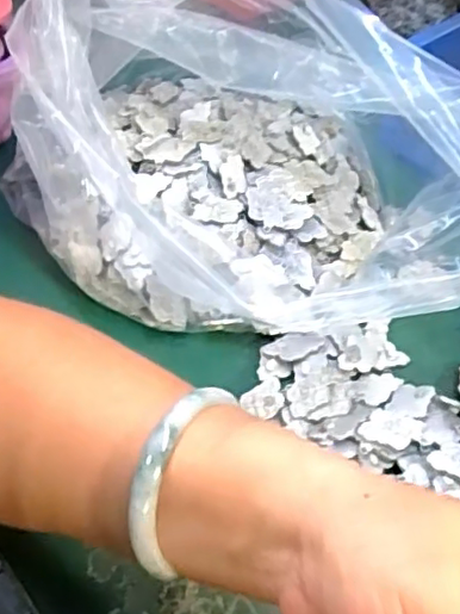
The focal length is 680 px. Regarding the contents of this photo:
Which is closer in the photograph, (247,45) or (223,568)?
(223,568)

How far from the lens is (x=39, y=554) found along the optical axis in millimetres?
363

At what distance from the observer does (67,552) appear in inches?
14.39

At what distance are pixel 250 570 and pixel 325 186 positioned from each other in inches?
12.52

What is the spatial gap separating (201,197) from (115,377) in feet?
0.718

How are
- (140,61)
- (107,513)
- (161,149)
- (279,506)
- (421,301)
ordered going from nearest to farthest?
(279,506) < (107,513) < (421,301) < (161,149) < (140,61)

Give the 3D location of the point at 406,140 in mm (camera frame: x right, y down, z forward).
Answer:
(132, -125, 493)

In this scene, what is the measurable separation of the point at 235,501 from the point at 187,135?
318 millimetres

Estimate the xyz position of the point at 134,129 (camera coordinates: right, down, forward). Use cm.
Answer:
(-7.1, -13.3, 49.5)

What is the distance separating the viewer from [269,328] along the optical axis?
17.33 inches

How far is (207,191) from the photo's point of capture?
471 mm

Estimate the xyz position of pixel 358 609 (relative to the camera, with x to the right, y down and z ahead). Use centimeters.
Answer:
(3.4, 7.8, 19.5)

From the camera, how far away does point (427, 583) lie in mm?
186

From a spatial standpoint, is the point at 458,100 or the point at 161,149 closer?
the point at 458,100

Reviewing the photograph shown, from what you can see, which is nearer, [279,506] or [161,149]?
[279,506]

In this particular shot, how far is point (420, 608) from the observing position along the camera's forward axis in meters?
0.185

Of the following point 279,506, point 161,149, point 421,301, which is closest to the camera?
point 279,506

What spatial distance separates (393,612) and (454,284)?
21.6 centimetres

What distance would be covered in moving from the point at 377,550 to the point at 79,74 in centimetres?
31.3

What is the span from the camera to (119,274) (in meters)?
0.450

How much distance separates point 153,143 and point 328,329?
7.18 inches

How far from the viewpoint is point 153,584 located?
1.181ft

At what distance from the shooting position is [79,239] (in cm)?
46.0
